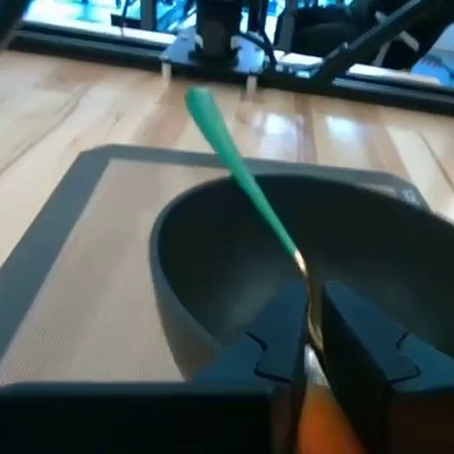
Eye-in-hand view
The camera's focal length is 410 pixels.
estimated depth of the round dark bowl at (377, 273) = 21.1 cm
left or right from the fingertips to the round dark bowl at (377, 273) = right
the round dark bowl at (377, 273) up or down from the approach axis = down
